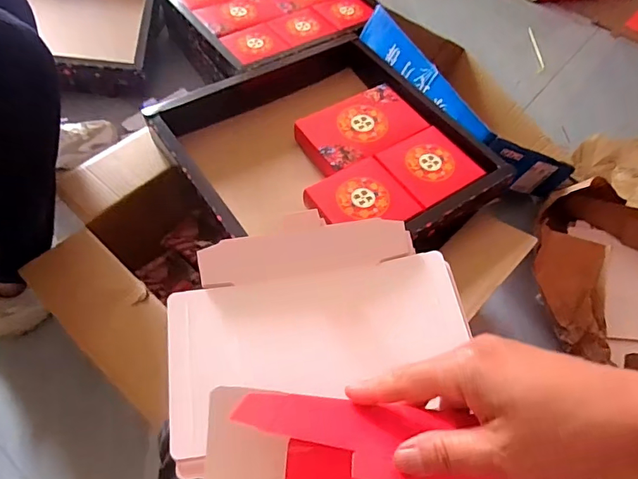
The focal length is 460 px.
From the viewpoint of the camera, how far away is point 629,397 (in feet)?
0.608

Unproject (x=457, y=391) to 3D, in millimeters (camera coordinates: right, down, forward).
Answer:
(66, 72, 217)

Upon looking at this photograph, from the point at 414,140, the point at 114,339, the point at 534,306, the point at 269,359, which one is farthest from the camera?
the point at 534,306

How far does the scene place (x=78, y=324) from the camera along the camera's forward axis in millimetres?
615

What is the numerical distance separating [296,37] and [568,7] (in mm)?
1073

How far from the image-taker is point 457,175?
0.719 meters

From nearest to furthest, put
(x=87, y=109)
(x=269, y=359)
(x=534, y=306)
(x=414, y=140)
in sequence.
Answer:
(x=269, y=359) < (x=414, y=140) < (x=534, y=306) < (x=87, y=109)

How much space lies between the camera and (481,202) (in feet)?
2.308

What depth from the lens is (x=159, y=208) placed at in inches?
31.70

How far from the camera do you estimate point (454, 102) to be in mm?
831

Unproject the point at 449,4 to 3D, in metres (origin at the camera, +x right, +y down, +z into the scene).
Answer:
(0.430, -0.775, 1.499)

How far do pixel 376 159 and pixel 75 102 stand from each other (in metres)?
0.925

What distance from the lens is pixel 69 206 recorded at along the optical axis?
2.412 feet

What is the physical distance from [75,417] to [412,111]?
2.441 feet

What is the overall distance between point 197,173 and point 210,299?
1.146 feet

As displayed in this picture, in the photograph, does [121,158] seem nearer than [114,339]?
No

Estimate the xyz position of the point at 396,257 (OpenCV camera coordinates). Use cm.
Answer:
(6.9, 1.6, 40.7)

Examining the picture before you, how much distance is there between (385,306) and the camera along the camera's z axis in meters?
0.390

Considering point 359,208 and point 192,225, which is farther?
point 192,225

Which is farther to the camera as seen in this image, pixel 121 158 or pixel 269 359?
pixel 121 158

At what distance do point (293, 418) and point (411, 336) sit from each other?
148 millimetres

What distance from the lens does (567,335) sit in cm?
78.2

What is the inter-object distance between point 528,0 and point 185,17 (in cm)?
114.5
